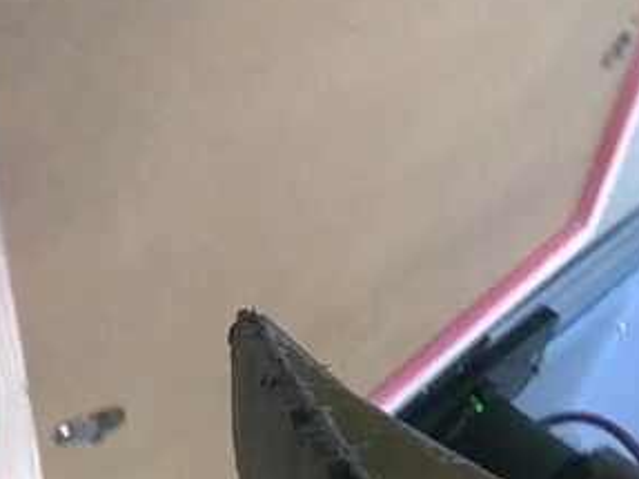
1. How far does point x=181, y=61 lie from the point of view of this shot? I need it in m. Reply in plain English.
The depth of point x=181, y=61 is 0.192 m.
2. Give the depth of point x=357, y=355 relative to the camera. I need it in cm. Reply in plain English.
The range from the camera to point x=357, y=355 is 36.6 cm.
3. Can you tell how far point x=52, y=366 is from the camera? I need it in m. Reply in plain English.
Looking through the camera, point x=52, y=366 is about 0.215 m away.
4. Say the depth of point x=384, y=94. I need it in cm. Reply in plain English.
The distance between the lens and point x=384, y=94 is 26.7 cm.
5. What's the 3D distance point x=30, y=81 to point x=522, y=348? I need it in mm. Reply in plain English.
The straight-line distance between point x=30, y=81 and point x=522, y=348 is 467 mm.
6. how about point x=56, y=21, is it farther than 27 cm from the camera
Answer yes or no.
no
